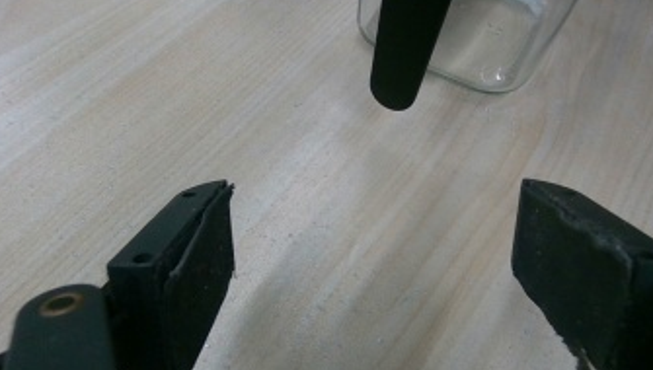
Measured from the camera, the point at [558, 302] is eight centimetres away.
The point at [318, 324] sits twelve centimetres from the camera.
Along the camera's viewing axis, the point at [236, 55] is seventeen centimetres out.
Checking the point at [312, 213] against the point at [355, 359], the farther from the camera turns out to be the point at [312, 213].
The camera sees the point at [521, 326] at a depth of twelve centimetres.
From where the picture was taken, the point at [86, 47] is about seventeen centimetres away.
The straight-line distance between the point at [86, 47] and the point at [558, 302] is nineteen centimetres.
